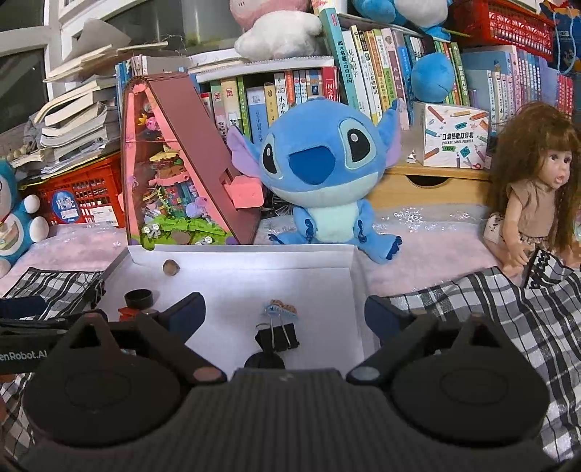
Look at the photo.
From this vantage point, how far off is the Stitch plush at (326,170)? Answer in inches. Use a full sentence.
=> The z-distance from the camera to the Stitch plush at (326,170) is 10.3 inches.
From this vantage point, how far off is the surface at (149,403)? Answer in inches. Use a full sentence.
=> The z-distance from the camera to the surface at (149,403) is 1.6 inches.
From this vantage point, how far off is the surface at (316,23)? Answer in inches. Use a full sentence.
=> The z-distance from the camera to the surface at (316,23) is 13.1 inches.
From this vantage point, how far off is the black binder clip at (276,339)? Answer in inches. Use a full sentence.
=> The z-distance from the camera to the black binder clip at (276,339) is 8.5 inches.
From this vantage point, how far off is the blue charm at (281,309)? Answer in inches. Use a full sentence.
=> The z-distance from the camera to the blue charm at (281,309) is 9.6 inches.
